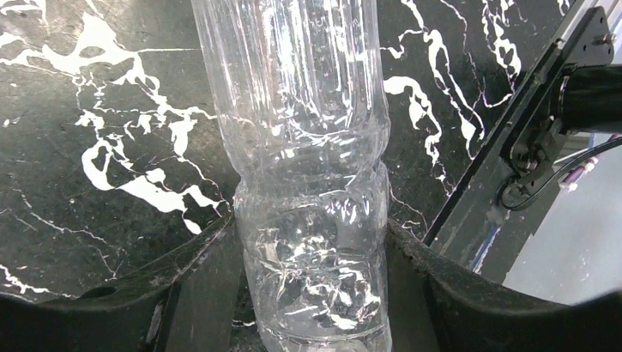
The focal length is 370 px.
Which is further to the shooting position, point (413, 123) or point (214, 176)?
point (413, 123)

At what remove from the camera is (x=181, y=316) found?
80mm

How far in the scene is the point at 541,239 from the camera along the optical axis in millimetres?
393

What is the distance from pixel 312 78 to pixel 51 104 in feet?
0.377

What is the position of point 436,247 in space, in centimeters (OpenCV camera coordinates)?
(10.3, 5.9, 30.3)

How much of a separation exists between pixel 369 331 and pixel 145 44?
154mm

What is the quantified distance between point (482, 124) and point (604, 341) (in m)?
0.299

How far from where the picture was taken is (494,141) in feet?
1.046

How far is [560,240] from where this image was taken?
1.367ft

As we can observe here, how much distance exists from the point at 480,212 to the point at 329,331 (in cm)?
24.5

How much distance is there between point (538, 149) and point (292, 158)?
0.311 metres

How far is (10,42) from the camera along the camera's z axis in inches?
5.63

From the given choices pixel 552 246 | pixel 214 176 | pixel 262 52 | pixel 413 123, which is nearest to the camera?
pixel 262 52

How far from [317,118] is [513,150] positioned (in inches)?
11.04

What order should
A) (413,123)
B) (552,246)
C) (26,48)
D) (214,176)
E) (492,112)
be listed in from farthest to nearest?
1. (552,246)
2. (492,112)
3. (413,123)
4. (214,176)
5. (26,48)

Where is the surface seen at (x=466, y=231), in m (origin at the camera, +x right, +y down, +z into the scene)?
(0.135, 0.048, 0.319)

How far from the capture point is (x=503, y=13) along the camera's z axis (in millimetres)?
297

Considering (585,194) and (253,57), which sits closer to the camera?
(253,57)

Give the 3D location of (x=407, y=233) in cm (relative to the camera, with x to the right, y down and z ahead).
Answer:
(3.2, 1.9, 12.3)

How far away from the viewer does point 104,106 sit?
0.163m

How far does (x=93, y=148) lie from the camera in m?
0.163

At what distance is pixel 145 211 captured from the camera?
0.179 m

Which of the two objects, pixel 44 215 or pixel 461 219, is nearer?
pixel 44 215
